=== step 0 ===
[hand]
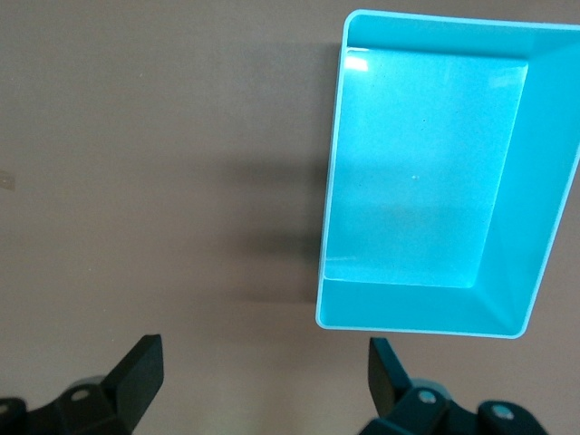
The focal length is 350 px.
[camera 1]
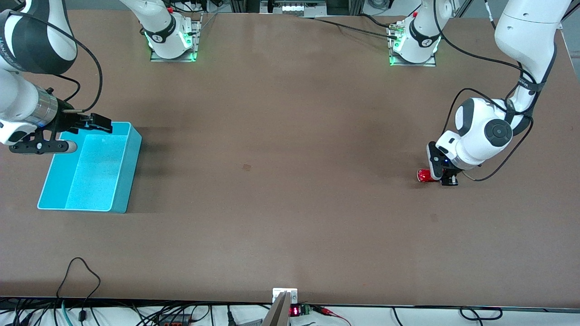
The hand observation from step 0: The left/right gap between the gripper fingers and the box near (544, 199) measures 28 cm right.
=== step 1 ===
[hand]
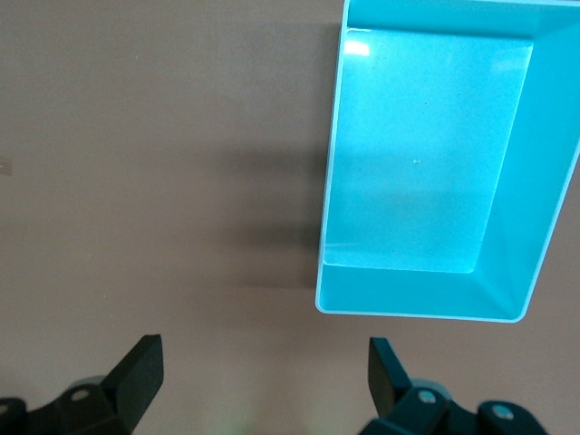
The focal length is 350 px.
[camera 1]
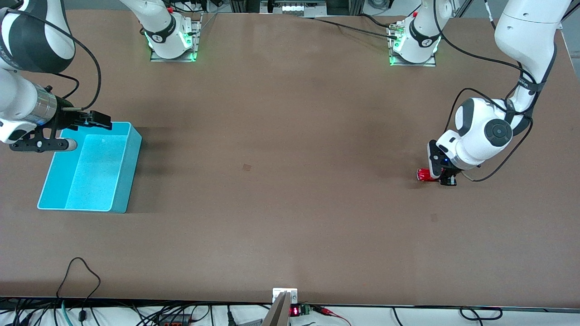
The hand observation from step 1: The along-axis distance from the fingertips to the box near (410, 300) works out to 25 cm.
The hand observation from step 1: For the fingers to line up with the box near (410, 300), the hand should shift 16 cm right.
